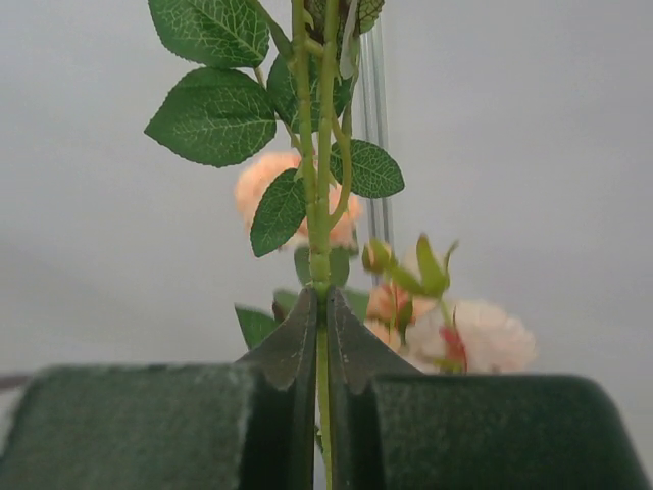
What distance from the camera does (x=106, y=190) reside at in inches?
17.66

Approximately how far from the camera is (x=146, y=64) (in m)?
0.448

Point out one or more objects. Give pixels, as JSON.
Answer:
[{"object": "flower stem", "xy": [310, 153]}]

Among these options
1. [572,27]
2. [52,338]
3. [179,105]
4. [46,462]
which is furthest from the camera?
[52,338]

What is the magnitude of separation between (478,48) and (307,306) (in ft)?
1.519

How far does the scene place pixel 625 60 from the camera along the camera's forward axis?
0.353m

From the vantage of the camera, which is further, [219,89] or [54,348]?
[54,348]

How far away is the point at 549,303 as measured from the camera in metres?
0.442

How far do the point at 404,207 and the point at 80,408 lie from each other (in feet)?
1.949

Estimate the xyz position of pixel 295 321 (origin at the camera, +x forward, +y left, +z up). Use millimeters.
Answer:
(108, 9, -19)

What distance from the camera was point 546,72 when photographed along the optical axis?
40.7 centimetres

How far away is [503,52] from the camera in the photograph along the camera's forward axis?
1.441 ft

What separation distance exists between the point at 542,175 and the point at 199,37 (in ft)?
1.372

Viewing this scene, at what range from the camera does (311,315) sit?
112mm

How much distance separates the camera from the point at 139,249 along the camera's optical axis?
475 mm

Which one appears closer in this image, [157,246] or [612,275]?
[612,275]

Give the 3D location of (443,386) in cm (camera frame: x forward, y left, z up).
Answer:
(3.3, -0.9, -1.1)

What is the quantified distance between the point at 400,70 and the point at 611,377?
1.492 feet
